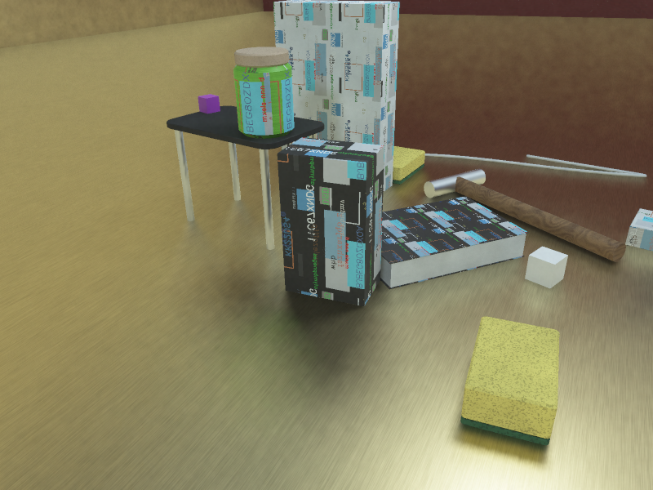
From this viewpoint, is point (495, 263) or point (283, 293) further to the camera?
point (495, 263)

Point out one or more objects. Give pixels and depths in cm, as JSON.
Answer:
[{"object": "box", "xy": [331, 218], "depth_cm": 56.5}, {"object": "sponge", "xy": [513, 380], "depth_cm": 43.0}]

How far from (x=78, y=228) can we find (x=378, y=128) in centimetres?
46.7

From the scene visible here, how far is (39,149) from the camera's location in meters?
1.146

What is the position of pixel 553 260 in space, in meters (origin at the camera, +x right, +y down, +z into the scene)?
(0.257, 0.017, 0.621)

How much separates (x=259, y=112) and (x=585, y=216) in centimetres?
49.7

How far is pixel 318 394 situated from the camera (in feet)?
1.570

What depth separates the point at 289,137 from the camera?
670 millimetres

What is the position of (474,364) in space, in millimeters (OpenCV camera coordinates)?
(121, 98, 448)

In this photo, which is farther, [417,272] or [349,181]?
[417,272]

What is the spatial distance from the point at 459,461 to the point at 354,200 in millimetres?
257

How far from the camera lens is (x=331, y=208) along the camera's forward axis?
1.838ft

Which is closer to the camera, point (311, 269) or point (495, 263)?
point (311, 269)

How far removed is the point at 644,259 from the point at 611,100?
95.2 centimetres

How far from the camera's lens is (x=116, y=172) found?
39.71 inches

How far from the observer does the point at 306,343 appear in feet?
1.781

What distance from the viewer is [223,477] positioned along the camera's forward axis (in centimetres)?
40.2

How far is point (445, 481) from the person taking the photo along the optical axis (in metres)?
0.396
